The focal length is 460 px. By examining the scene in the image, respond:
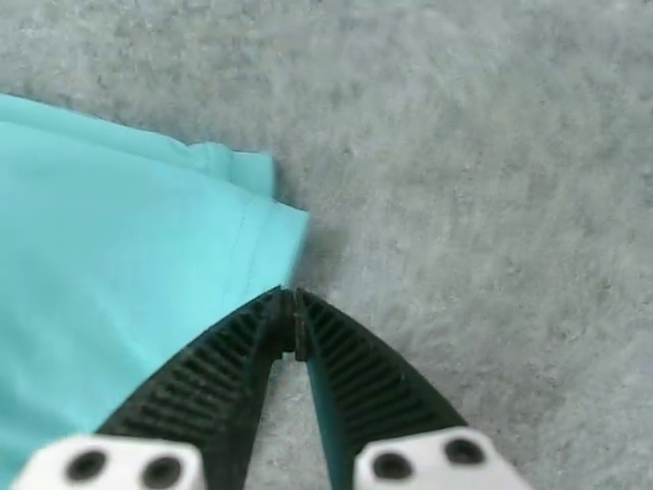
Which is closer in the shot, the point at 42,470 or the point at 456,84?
the point at 42,470

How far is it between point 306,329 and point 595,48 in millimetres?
153

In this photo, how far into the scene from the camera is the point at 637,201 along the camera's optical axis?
189 mm

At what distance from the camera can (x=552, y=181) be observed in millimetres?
185

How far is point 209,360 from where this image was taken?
100 millimetres

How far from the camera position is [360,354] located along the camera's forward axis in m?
0.103

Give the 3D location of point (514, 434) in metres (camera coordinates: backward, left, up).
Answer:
(-0.215, -0.089, -0.090)

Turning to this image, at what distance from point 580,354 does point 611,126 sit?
3.87 inches

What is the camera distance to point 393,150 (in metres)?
0.178

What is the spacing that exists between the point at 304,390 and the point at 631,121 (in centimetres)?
17.1

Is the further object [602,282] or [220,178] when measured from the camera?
[602,282]

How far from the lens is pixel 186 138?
0.171m

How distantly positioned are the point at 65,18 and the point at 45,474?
0.489ft

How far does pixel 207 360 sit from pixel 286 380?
0.106 metres

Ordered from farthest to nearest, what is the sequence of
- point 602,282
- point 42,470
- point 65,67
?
1. point 602,282
2. point 65,67
3. point 42,470

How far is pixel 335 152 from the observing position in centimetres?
17.7

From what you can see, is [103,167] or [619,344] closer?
[103,167]

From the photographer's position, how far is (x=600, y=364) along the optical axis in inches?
8.19

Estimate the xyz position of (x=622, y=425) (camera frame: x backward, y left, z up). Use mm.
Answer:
(-218, -142, -87)

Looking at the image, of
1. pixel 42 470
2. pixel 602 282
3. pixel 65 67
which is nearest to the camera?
pixel 42 470

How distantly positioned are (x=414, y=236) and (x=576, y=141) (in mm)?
72

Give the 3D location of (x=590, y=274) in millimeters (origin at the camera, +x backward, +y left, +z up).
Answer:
(-196, -113, -14)

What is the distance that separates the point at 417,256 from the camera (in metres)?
0.189
